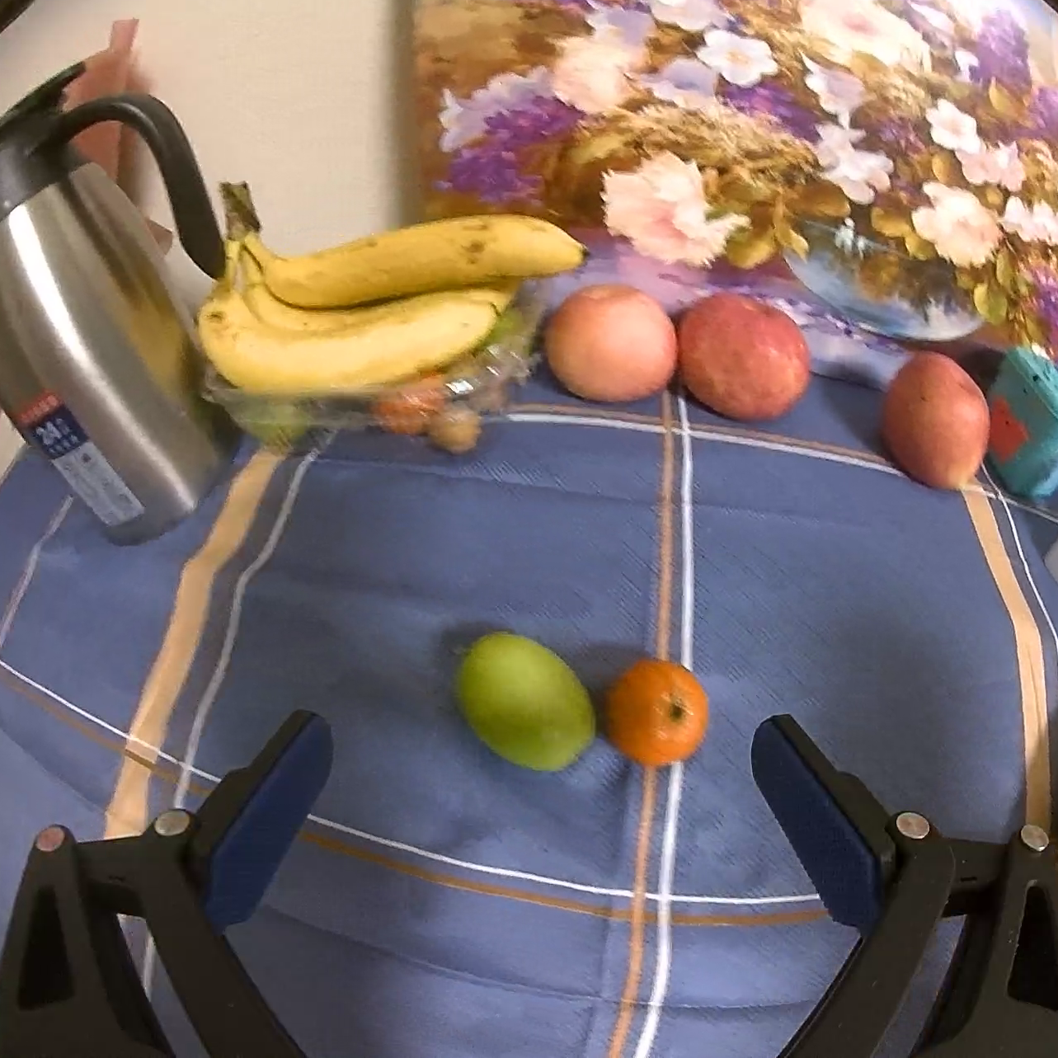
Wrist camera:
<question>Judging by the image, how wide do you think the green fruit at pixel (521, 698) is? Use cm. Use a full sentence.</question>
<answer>The breadth of the green fruit at pixel (521, 698) is about 5.1 cm.</answer>
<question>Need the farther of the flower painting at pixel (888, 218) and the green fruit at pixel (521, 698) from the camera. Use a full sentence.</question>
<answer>As for the flower painting at pixel (888, 218) and the green fruit at pixel (521, 698), the farther away is the flower painting.</answer>
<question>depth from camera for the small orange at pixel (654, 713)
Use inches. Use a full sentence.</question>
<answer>In camera coordinates, the small orange at pixel (654, 713) has a depth of 6.2 in.</answer>
